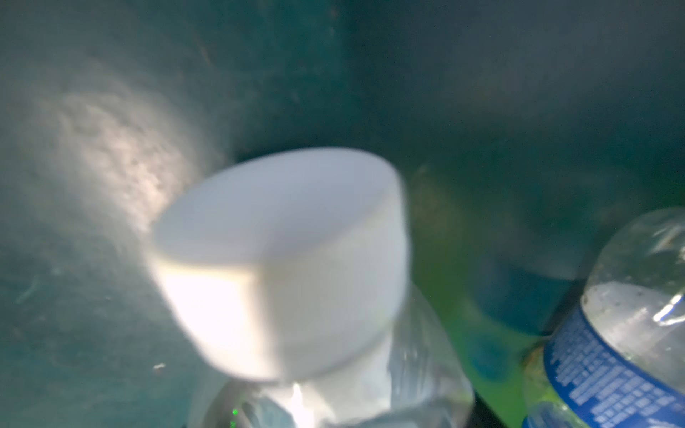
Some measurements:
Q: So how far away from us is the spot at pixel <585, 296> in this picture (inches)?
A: roughly 4.1 inches
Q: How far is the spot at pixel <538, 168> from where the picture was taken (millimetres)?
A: roughly 77 millimetres
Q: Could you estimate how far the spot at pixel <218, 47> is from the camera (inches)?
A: roughly 1.8 inches
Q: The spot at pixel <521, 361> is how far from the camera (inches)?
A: roughly 5.8 inches
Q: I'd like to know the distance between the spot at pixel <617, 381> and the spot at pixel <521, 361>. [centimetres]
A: roughly 6.2 centimetres
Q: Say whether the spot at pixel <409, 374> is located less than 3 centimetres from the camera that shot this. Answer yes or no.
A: no
